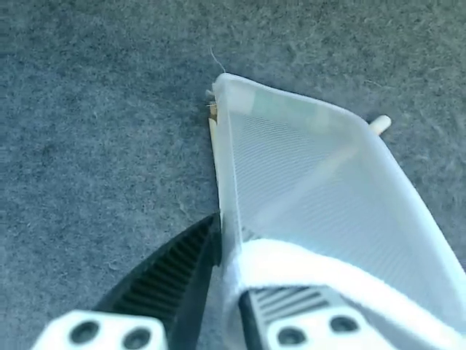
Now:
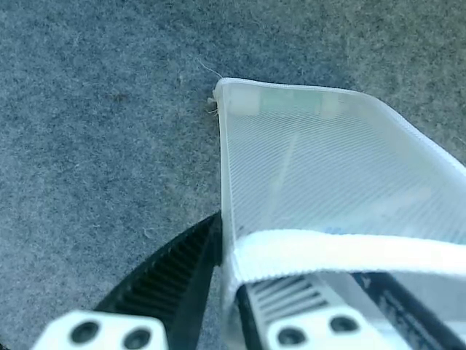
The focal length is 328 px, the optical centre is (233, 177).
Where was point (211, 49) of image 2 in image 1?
[117, 78]
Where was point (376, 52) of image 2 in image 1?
[268, 30]
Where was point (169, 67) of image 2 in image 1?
[84, 107]
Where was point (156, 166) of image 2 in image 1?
[101, 201]
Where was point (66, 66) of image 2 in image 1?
out of view
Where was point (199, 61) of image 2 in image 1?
[110, 93]
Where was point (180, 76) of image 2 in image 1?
[97, 112]
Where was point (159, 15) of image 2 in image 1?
[60, 64]
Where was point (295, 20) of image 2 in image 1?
[185, 26]
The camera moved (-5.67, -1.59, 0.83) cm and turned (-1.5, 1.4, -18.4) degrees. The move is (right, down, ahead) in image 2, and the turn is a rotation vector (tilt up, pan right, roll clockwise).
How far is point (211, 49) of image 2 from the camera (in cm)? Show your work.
Same point in image 1: (117, 78)
Lens distortion: small
Corrected for the turn = (117, 78) rotated by (1.5, -1.4, 18.4) degrees = (146, 34)
Shift in x = 146 - 211 = -65 px
Pixels from centre = 146 - 233 = -87 px
Depth = (focal length * move right - pixels from centre * move ahead) / shift = (328 * (-5.67) - (-87) * 0.83) / (-65) = (-1859.76 - (-72.21)) / (-65) = -1787.55 / (-65) = 27.5 cm
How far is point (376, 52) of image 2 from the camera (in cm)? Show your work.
Same point in image 1: (268, 30)
Lens distortion: small
Corrected for the turn = (268, 30) rotated by (1.5, -1.4, 18.4) degrees = (307, 38)
Shift in x = 307 - 376 = -69 px
Pixels from centre = 307 - 233 = 74 px
Depth = (focal length * move right - pixels from centre * move ahead) / shift = (328 * (-5.67) - 74 * 0.83) / (-69) = (-1859.76 - 61.42) / (-69) = -1921.18 / (-69) = 27.8 cm
